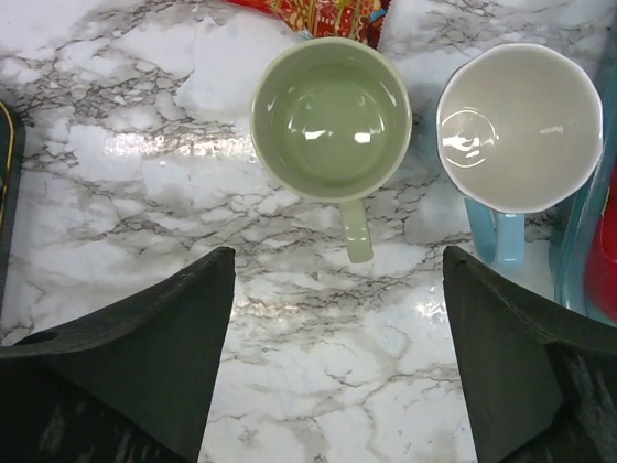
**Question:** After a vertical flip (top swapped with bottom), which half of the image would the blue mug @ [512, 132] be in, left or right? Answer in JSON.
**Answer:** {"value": "right"}

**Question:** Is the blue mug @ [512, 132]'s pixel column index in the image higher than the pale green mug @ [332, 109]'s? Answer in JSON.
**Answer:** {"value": "yes"}

